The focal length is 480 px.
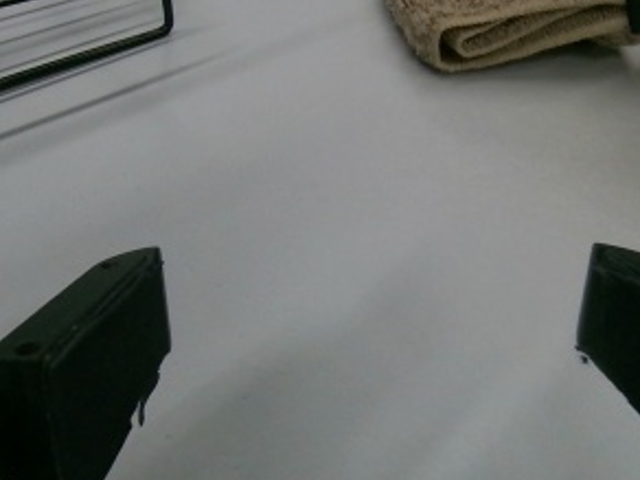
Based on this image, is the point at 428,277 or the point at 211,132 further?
the point at 211,132

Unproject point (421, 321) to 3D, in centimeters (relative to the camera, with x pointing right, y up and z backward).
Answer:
(3.2, -2.6, -15.0)

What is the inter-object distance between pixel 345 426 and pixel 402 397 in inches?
0.73

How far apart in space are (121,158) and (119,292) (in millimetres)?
118

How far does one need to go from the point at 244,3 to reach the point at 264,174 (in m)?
0.121

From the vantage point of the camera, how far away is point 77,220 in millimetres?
160

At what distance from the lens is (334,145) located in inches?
7.59

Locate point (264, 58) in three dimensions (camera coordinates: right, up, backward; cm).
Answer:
(-2.6, 8.5, -22.2)

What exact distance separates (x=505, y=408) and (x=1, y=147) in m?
0.194

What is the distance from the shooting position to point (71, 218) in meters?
0.161

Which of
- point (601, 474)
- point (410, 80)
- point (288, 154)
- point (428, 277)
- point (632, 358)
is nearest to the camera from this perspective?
point (632, 358)

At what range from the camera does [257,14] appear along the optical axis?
24.3 centimetres

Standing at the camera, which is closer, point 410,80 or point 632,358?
point 632,358

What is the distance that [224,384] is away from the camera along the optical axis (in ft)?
0.436

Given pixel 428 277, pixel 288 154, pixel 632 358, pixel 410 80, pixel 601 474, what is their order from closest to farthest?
pixel 632 358 → pixel 601 474 → pixel 428 277 → pixel 288 154 → pixel 410 80

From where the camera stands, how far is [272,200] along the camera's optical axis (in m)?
0.173

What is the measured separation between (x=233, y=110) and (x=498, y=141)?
0.373 feet

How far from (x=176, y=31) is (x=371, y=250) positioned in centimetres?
14.9

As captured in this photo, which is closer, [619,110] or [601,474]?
[601,474]

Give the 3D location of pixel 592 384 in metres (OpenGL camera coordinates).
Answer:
(0.083, -0.044, -0.142)

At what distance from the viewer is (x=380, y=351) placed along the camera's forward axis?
0.143 metres

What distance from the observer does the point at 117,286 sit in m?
0.076

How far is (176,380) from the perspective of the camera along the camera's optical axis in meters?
0.133
